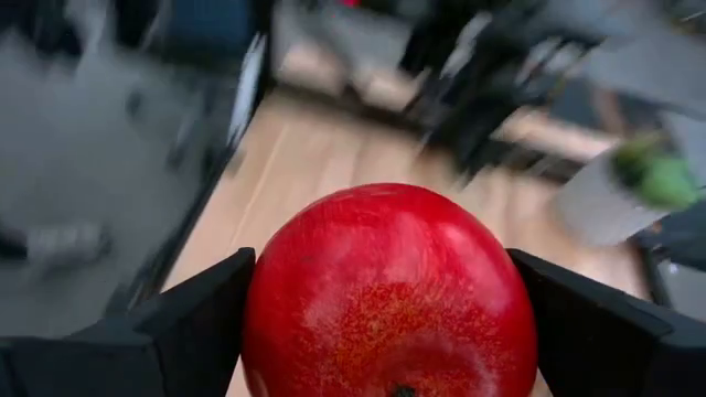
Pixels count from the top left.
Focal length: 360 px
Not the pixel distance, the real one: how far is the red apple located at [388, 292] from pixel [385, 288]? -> About 0.001 metres apart.
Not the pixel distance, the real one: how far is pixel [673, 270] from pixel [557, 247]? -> About 0.218 metres apart.
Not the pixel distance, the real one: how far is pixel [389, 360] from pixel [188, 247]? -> About 0.447 metres apart.
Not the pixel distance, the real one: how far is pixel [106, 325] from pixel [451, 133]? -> About 0.427 metres apart.
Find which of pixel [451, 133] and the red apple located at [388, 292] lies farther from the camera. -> That's pixel [451, 133].
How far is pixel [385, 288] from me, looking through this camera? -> Somewhere near 0.076 metres.
